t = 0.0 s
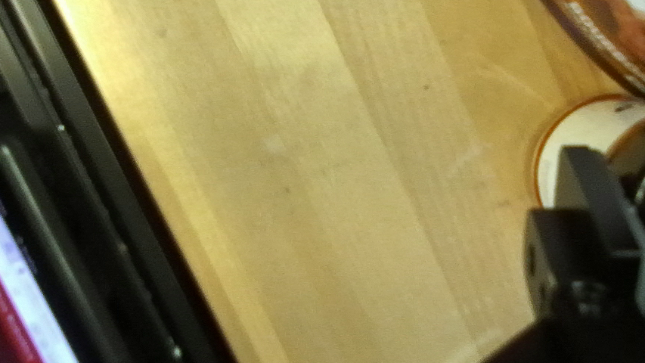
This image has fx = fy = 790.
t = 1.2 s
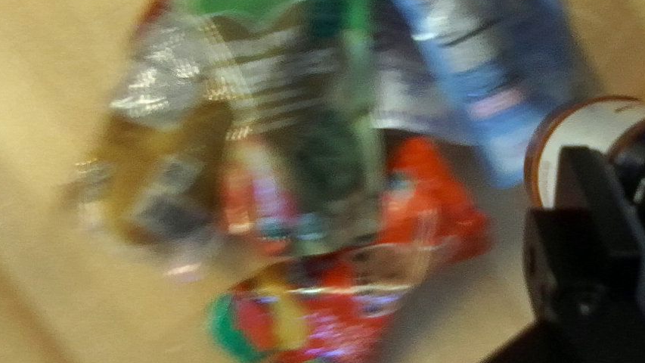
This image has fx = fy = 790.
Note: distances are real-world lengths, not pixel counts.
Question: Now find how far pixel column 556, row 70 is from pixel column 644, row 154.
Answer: 17.8 cm.

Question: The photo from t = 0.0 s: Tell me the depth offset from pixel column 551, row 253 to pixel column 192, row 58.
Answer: 9.9 cm.

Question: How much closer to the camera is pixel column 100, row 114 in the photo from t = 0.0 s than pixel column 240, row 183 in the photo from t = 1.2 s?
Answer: 6.1 cm.

